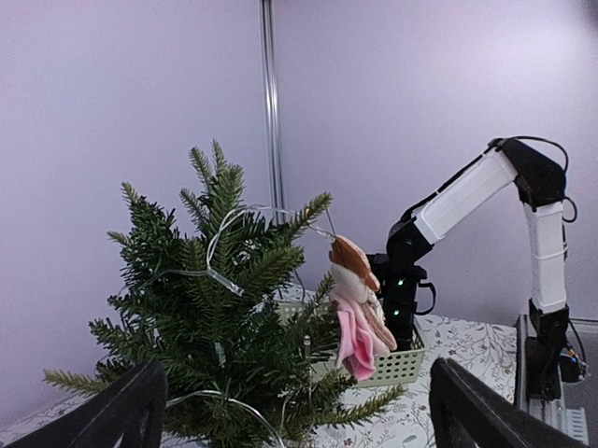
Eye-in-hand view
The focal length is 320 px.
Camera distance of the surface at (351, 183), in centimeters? 86.4 cm
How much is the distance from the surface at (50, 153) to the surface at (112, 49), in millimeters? 251 mm
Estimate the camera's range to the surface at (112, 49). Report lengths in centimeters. 52.3 cm
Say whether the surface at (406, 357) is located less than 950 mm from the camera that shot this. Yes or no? yes
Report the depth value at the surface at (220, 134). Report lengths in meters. 0.806 m
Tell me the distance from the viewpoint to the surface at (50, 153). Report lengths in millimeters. 457 mm
